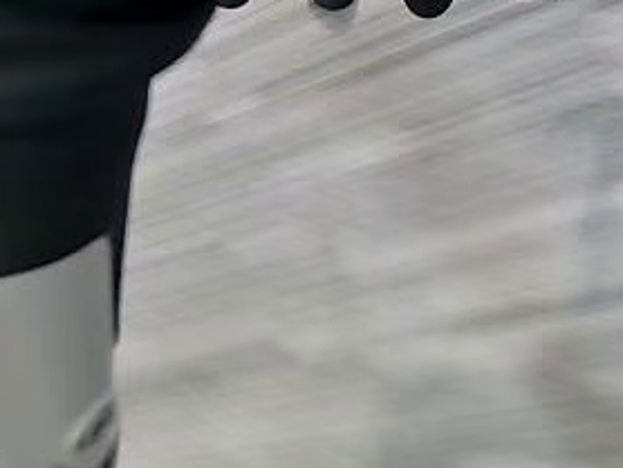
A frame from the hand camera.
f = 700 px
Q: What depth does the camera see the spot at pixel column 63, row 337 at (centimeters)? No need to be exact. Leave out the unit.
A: 8
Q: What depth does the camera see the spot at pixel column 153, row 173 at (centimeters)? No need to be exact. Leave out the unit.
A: 97
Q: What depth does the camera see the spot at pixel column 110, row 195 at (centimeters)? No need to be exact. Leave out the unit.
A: 8
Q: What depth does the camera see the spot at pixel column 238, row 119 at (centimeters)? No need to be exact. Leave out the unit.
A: 88
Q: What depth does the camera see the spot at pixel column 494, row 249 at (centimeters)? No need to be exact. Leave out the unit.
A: 68
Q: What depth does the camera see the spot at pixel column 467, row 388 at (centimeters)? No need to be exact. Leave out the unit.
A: 70
